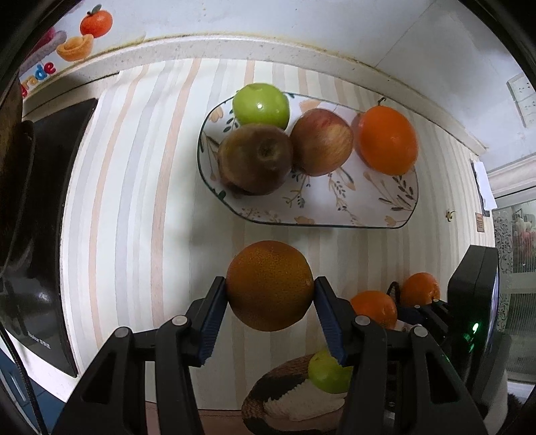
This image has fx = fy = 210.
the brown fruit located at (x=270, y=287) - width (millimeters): 48
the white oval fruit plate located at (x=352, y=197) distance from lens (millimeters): 220
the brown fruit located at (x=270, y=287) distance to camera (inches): 4.0
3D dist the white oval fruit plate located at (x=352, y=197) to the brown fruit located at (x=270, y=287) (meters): 0.165
